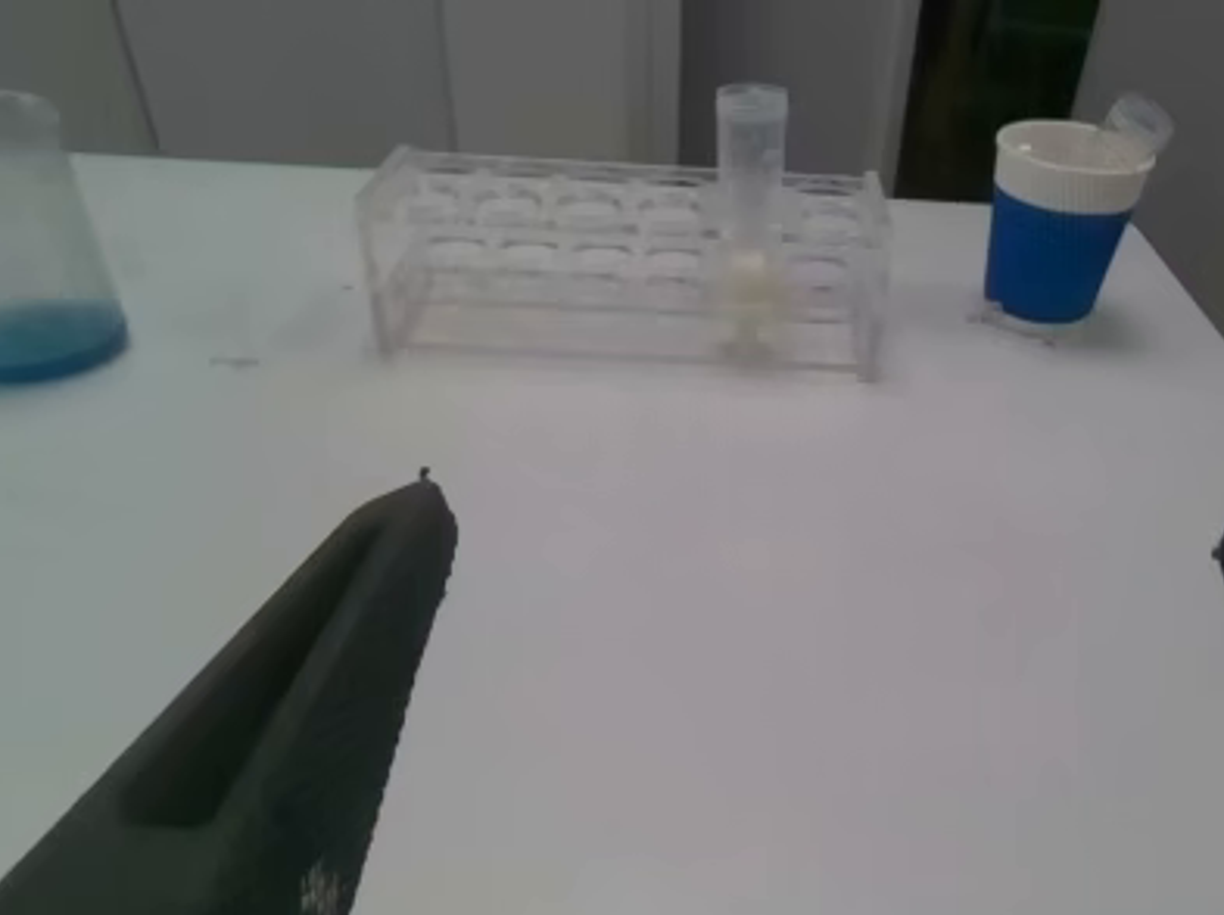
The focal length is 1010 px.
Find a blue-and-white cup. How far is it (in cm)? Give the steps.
Pixel: (1076, 166)
Edge pixels: (1060, 321), (1078, 123)
Size in pixels = √((1078 - 1060)² + (321 - 123)²) = 199 px
True size ≈ 10.0 cm
Depth = focal length × true size / size in pixels = 1010 × 10.0 / 199 = 50.8 cm
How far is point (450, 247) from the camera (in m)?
0.47
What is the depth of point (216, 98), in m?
1.31
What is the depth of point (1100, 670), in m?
0.35
